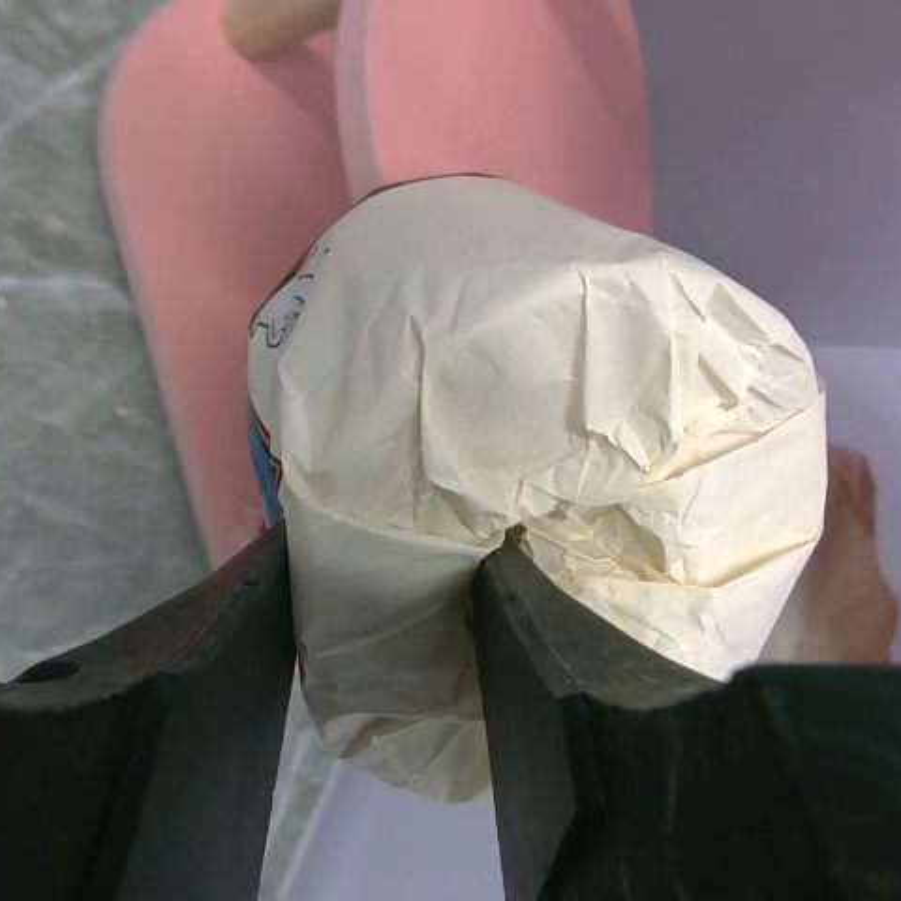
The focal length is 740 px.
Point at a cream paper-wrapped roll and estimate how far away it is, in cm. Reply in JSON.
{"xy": [483, 361], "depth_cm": 12.0}
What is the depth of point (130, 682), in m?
0.069
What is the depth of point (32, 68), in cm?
32.7
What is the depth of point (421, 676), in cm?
13.8
